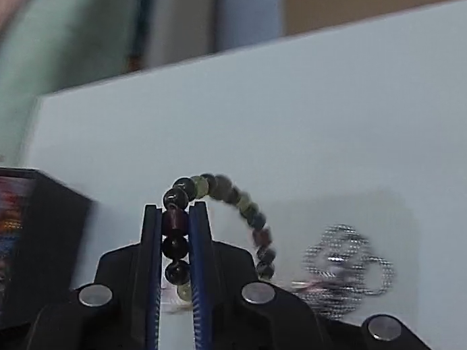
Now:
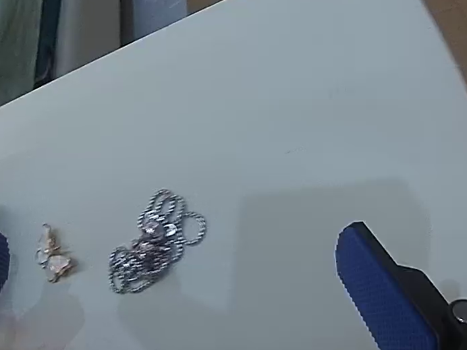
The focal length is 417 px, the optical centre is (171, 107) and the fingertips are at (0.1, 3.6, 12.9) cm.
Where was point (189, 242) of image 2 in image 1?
[370, 292]
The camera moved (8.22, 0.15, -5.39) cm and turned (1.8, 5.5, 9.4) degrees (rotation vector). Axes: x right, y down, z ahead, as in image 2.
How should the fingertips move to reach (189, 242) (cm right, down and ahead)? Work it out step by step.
Same point in image 1: (370, 292)
Lens distortion: too large to triangulate
Depth ≈ 22.9 cm
Right of the camera ≈ 1.0 cm
Down from the camera ≈ 7.7 cm
Offset = (right, down, depth) - fingertips = (1.0, 7.7, 22.9) - (0.1, 3.6, 12.9) = (0.9, 4.1, 10.0) cm
Would closing now pinch that exact spot? no
